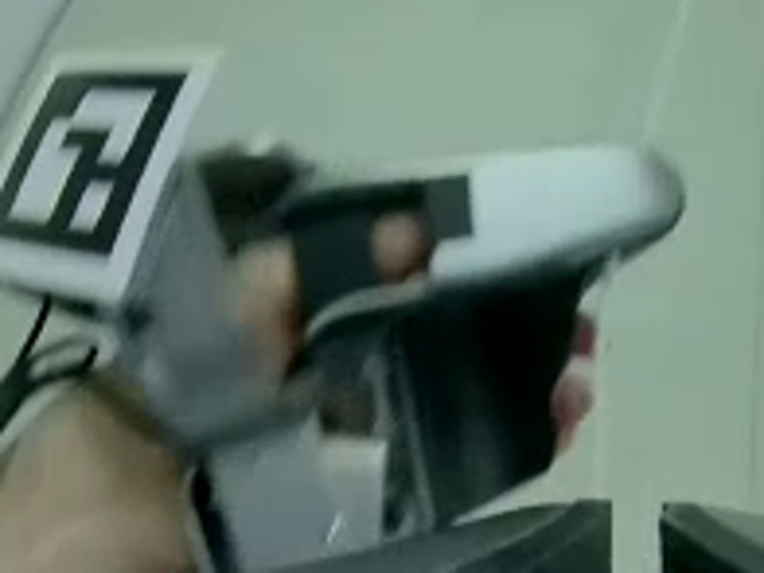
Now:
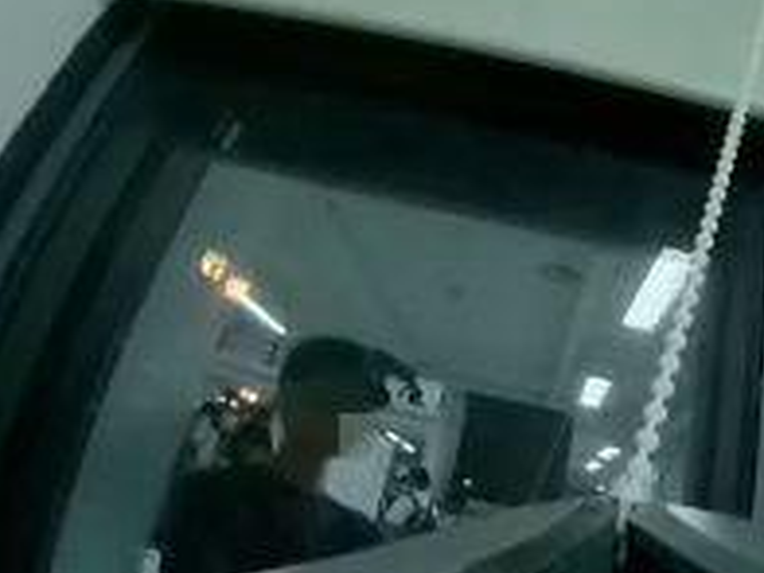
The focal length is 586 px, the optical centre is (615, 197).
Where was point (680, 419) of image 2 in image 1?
hidden
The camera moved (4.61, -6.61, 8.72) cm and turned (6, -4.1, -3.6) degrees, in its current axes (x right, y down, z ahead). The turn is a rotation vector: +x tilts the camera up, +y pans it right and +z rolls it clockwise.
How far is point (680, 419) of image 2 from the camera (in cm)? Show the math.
Same point in image 1: hidden, so can't triangulate
Depth by eye ≈ 44.9 cm
